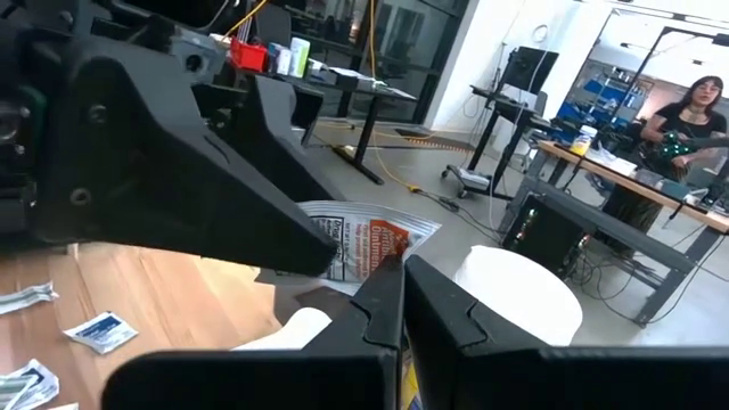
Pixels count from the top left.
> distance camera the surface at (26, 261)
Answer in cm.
About 43.4 centimetres.
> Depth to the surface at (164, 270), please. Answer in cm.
That's 49.1 centimetres.
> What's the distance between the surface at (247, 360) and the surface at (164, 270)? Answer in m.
roughly 0.534 metres
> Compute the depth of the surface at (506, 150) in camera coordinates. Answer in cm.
Close to 361.5 centimetres.
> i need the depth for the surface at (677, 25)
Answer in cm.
373.6 centimetres, roughly.
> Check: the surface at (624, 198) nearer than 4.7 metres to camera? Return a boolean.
True
